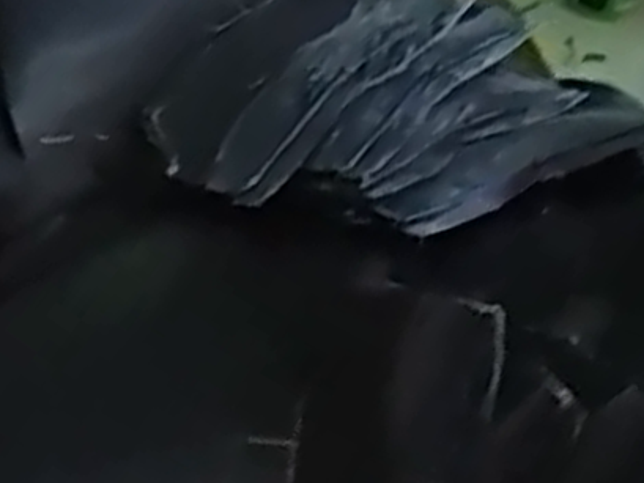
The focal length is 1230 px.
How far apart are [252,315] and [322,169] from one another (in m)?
0.056

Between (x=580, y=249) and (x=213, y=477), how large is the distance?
0.148 meters

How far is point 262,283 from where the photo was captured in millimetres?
422

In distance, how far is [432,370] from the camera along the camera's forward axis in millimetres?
387

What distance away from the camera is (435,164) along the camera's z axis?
1.405 feet

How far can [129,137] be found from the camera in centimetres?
44.5

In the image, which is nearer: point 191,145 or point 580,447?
point 580,447

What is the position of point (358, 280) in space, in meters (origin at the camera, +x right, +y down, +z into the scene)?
(0.012, 0.013, 0.409)

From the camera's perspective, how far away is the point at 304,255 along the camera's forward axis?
0.420 m

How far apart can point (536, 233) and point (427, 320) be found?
0.066 metres

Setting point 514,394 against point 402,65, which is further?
point 402,65

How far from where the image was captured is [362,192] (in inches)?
16.46

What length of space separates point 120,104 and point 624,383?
203 mm

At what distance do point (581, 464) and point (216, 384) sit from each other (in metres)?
0.125

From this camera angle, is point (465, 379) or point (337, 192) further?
point (337, 192)

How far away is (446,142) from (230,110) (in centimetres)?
7.9

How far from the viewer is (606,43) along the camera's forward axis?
0.678m

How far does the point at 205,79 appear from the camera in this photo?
453 mm

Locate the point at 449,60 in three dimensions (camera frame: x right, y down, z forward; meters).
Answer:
(0.047, -0.066, 0.453)

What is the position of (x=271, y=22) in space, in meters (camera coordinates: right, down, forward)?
(-0.019, -0.083, 0.469)

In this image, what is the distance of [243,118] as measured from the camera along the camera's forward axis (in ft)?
1.456
